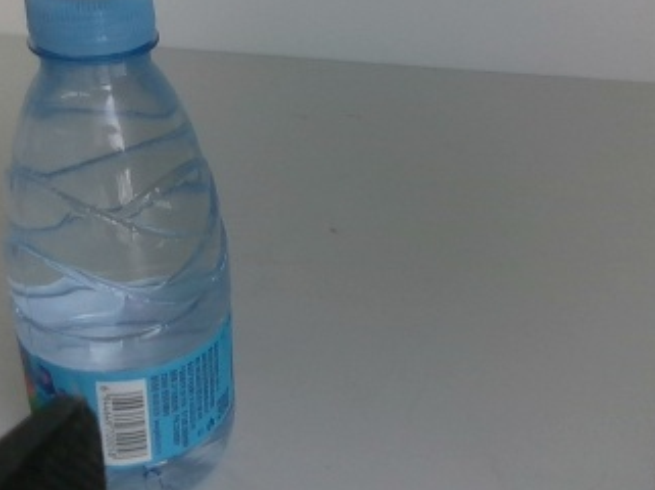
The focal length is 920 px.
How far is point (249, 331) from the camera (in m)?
0.38
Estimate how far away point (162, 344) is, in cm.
25.9
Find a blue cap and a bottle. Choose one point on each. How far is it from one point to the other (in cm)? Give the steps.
Blue cap: pixel (90, 21), depth ~ 21.6 cm
Bottle: pixel (115, 252), depth ~ 24.4 cm
Offset across the image ~ 5.5 cm
Depth offset = 24.4 - 21.6 = 2.8 cm
Straight-line distance = sqrt(offset across the image**2 + depth offset**2) = sqrt(5.5**2 + 2.8**2) = 6.2 cm
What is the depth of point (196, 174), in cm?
25.8
